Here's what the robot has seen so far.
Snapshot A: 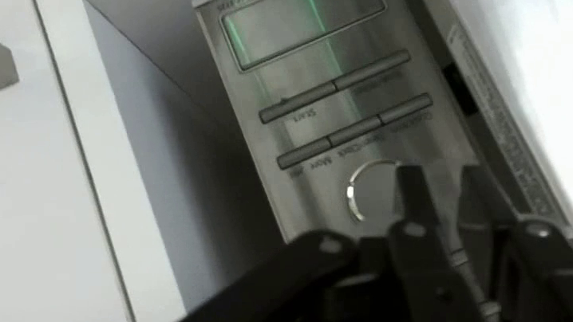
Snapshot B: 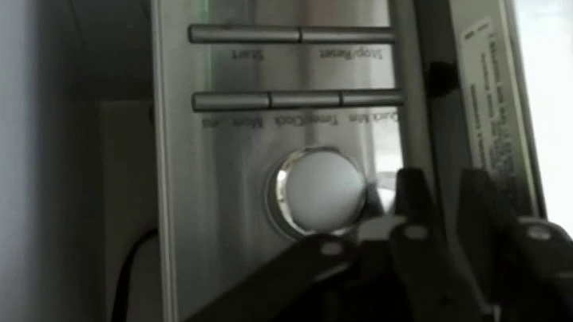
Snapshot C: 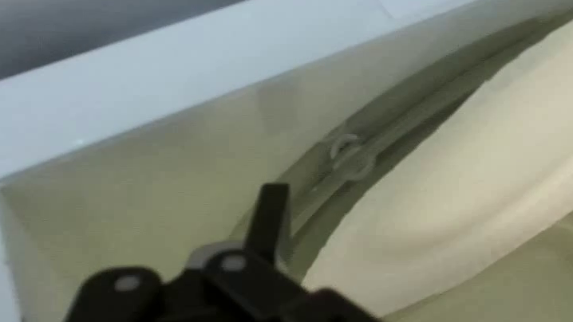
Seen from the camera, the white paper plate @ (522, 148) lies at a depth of 264 millimetres.
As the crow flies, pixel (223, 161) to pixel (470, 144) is 106 millimetres.
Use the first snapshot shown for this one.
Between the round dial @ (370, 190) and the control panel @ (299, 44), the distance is 74 millimetres.
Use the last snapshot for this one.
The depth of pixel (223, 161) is 180 millimetres.
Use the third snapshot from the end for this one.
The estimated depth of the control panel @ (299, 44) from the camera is 252 millimetres.
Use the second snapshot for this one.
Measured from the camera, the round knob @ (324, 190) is 169 millimetres away.
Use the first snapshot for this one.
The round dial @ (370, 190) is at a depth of 222 millimetres.
